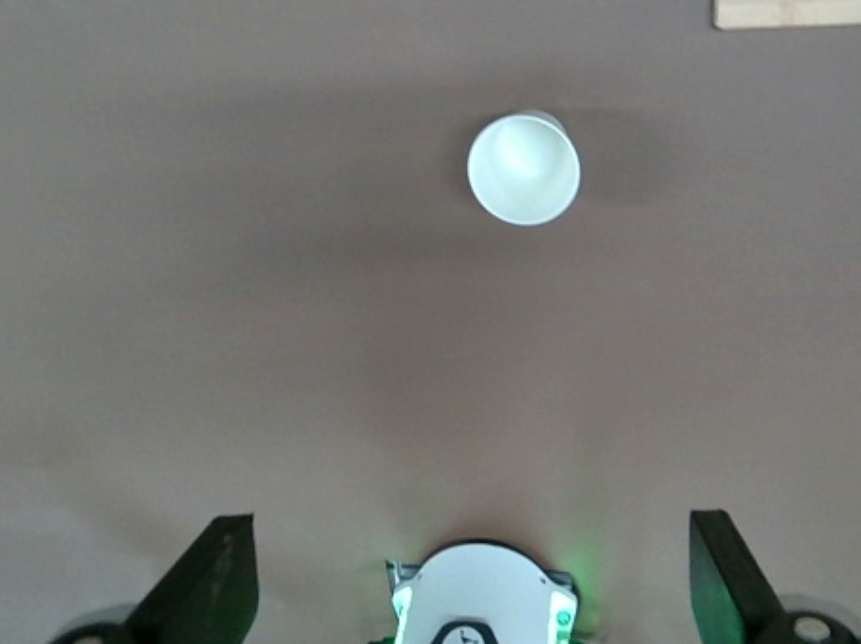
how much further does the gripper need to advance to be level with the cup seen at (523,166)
around 15.0 in

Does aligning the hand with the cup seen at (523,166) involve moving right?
yes

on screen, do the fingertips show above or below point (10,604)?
above

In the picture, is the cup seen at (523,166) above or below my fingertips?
above

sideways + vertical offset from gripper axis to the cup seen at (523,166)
right by 0.6 in and up by 3.2 in

